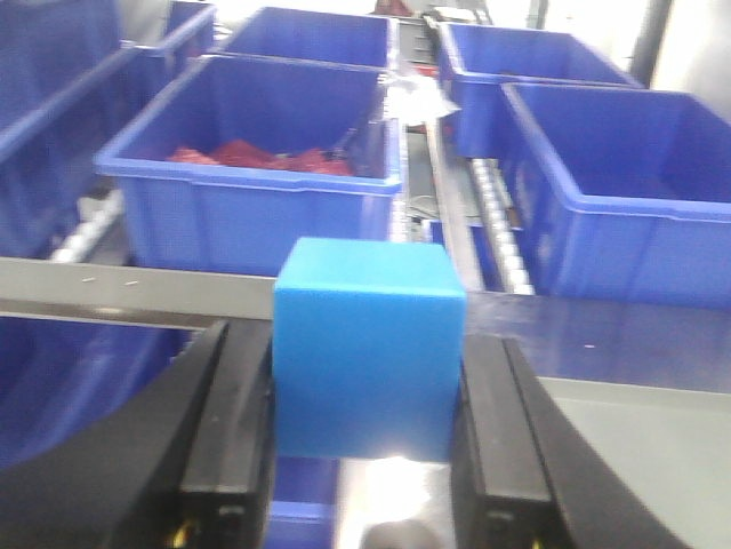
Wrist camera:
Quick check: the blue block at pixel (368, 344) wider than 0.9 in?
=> Yes.
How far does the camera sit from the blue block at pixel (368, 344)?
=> 10.2 cm.
